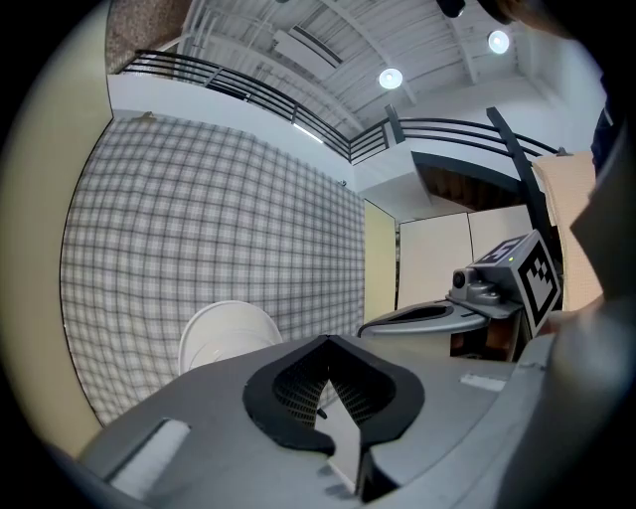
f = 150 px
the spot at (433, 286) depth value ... 1.55m
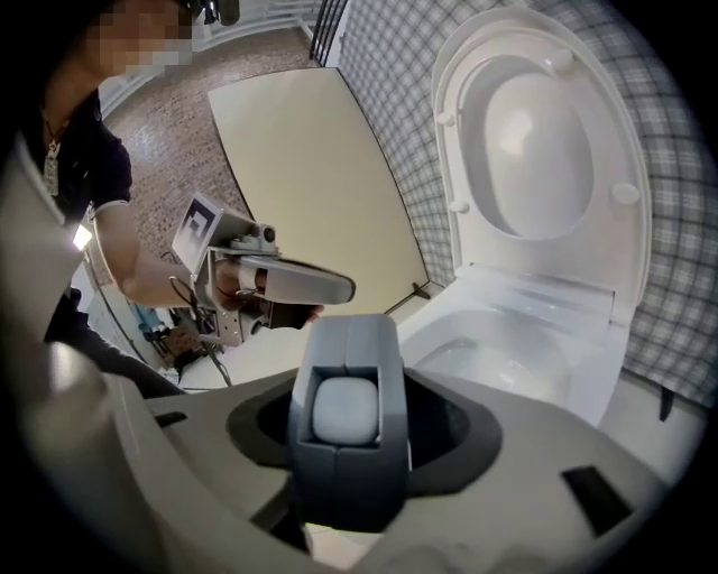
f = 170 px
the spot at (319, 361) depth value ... 0.07m
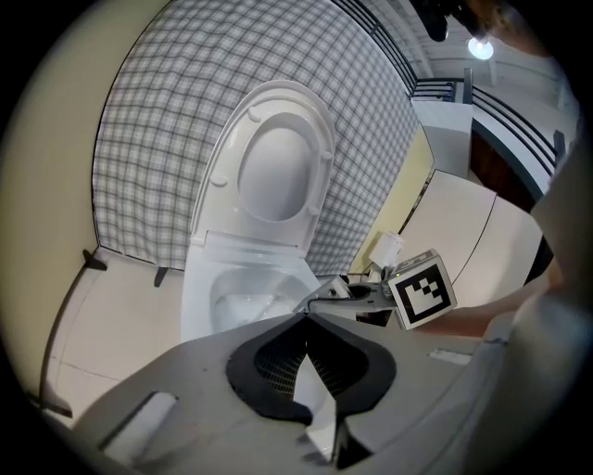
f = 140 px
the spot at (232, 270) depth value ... 0.34m
